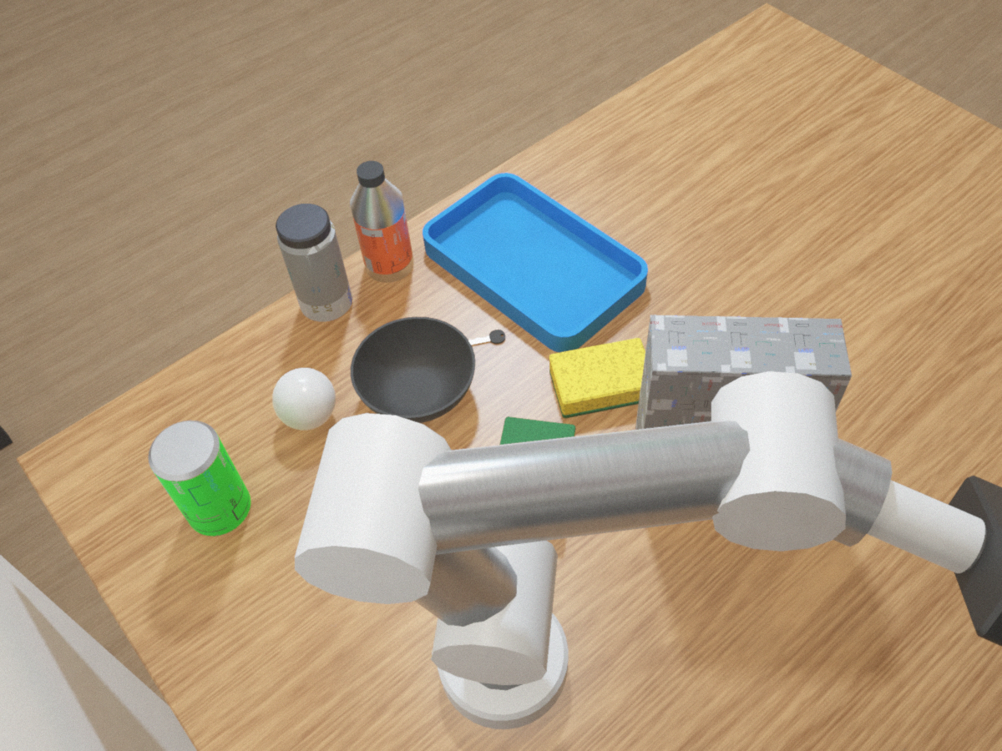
(1) How much is the distance from pixel <359, 529> to the can near <199, 477>?
Solution: ~13.5 inches
(2) Say how far the bowl near <413, 368> is from the sponge near <598, 377>.
Solution: I get 8.3 inches.
(3) Depth estimate for pixel <214, 201>, please.
Solution: Roughly 102.2 inches.
(4) What distance is pixel <399, 587> from the camera at?
Solution: Approximately 24.2 inches.
